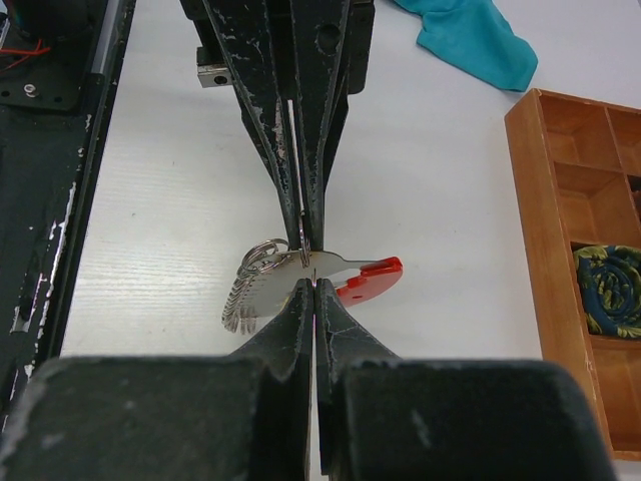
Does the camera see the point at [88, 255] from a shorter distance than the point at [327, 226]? Yes
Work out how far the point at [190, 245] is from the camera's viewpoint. 32.0 cm
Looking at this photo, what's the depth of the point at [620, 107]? 42.0 cm
